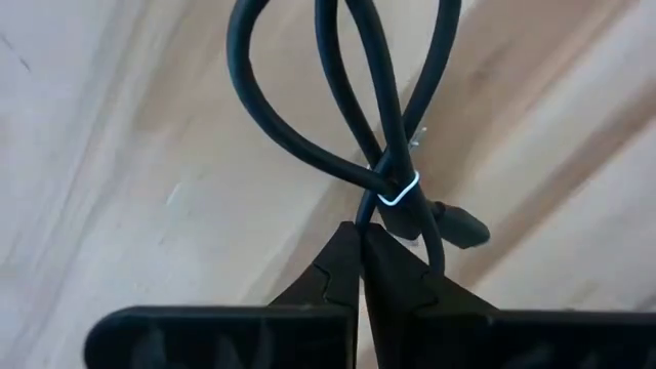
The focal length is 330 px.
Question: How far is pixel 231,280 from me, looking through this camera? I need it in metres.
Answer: Approximately 0.141 m.

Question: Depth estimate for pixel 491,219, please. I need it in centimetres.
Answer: 14.0 cm.

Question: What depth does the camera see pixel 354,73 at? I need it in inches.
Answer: Roughly 4.4 in.

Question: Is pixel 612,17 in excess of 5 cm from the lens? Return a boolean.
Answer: True

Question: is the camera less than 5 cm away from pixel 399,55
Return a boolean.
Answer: False

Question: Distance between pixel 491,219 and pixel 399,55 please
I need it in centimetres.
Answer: Estimated: 7.9 cm.

